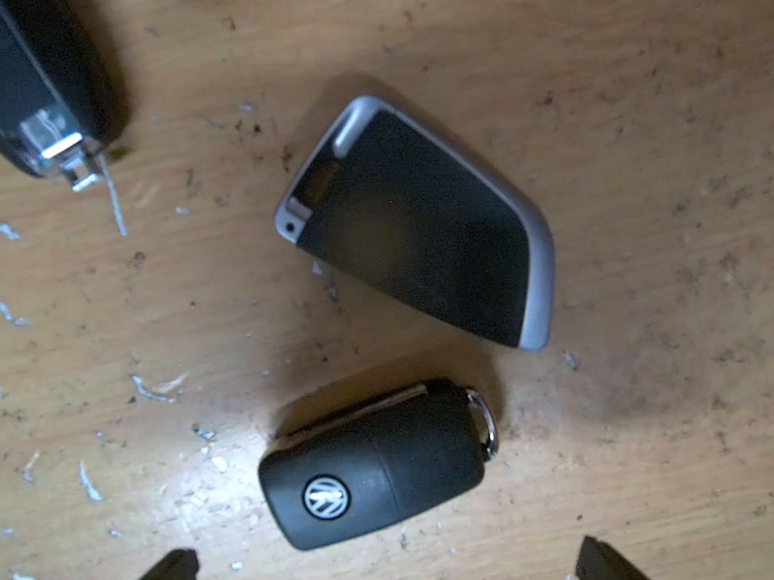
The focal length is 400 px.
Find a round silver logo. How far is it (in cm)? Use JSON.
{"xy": [325, 495], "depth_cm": 11.2}
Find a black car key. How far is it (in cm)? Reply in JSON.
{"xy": [393, 455], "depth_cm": 11.0}
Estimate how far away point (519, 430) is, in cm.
12.6
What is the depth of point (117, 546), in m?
0.135
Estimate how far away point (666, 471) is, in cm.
13.0
